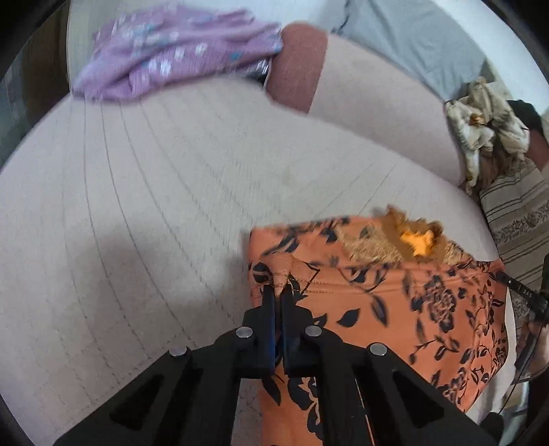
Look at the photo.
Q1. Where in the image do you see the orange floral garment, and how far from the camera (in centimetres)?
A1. column 377, row 309, 15.6 centimeters

